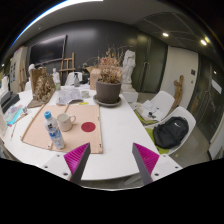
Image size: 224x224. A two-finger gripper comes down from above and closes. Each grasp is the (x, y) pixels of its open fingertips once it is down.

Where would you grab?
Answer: [[41, 122], [56, 116]]

